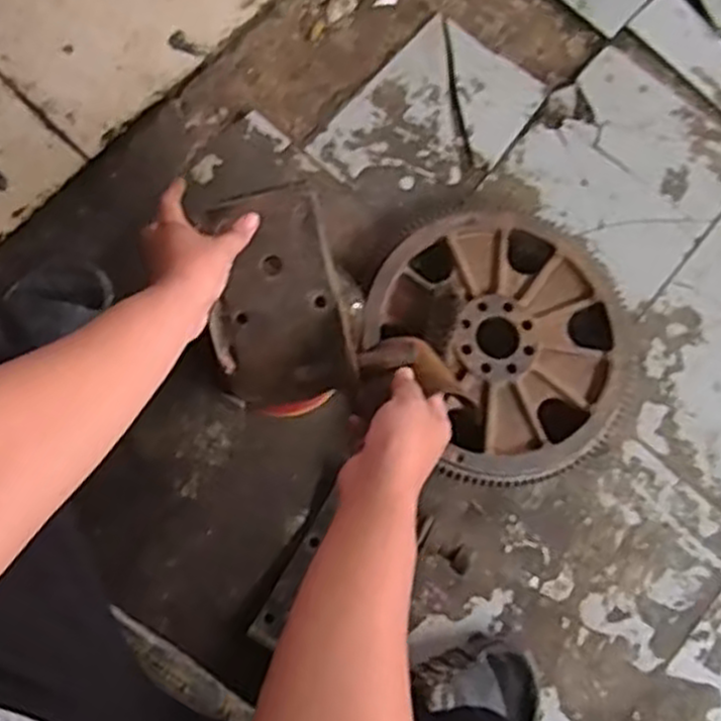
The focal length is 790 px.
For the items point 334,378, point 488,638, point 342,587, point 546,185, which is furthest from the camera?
point 546,185

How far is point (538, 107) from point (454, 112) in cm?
10.8

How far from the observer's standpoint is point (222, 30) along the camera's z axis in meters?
0.957

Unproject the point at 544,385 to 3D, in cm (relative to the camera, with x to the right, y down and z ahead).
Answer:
(20.1, 2.5, 89.6)

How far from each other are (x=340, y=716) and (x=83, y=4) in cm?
87.7

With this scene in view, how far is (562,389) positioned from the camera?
2.935ft

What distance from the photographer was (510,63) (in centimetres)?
99.7

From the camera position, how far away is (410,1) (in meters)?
0.992

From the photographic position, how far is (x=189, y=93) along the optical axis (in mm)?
928

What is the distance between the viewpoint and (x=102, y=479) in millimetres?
824

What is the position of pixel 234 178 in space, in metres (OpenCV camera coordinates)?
(-0.152, -0.219, 0.919)

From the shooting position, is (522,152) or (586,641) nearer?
(586,641)

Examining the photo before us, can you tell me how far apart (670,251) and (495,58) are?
1.057 feet

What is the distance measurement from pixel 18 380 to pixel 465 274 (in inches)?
21.98

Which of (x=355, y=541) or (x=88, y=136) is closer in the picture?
(x=355, y=541)

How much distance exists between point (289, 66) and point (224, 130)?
0.125 m

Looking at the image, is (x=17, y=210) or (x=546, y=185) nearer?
(x=17, y=210)

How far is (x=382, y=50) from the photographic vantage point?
0.987 metres

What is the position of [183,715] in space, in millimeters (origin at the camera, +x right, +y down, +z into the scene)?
(-119, 235, 530)

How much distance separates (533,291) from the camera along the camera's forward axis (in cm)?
91.2

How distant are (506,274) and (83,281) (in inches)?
18.71

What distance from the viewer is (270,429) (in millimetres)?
881

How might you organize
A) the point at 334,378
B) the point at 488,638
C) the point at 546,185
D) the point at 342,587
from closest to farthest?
the point at 342,587
the point at 334,378
the point at 488,638
the point at 546,185
